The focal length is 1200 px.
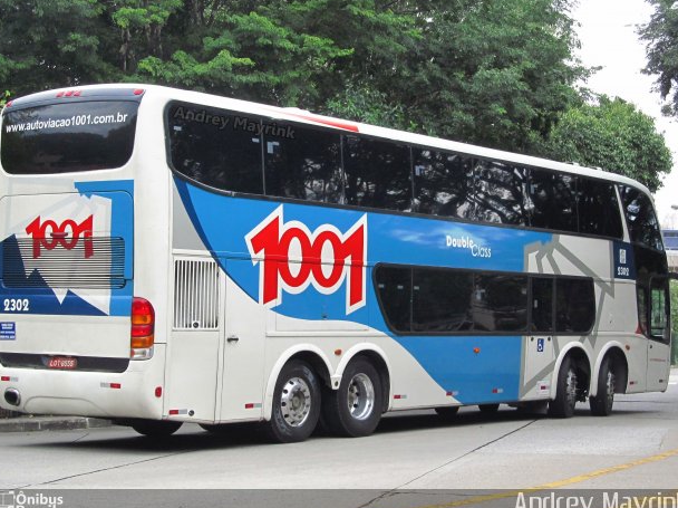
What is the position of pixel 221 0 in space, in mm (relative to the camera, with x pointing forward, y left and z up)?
(26604, 2618, 5634)

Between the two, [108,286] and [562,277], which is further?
[562,277]

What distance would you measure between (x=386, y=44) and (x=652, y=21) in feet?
18.6

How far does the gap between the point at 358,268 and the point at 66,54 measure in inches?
432

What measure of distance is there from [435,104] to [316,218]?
546 inches

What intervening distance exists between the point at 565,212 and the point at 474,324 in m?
3.38

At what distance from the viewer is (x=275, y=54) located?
2430 cm

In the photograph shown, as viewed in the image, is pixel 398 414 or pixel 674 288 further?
pixel 674 288

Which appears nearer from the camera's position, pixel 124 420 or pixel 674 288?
pixel 124 420

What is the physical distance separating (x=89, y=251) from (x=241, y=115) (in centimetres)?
240

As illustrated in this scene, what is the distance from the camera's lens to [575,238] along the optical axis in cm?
2041

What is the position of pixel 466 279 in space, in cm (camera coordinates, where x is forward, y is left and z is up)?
(1781, -190, -38)

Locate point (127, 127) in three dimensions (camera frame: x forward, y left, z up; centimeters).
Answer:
(1306, 231, 138)

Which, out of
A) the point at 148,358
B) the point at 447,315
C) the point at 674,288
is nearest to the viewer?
the point at 148,358

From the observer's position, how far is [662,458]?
1316 centimetres

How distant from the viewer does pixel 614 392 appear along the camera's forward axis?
71.1 feet

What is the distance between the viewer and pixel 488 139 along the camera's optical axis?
28552 millimetres

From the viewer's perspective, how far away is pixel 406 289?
54.5 ft

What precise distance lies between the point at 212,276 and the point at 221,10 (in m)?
13.5

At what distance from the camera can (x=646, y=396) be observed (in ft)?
96.2

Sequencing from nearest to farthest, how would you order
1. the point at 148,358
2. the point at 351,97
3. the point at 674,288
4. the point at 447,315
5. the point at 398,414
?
the point at 148,358, the point at 447,315, the point at 398,414, the point at 351,97, the point at 674,288

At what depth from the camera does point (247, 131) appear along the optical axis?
1409 cm

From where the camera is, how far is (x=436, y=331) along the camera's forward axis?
1716cm
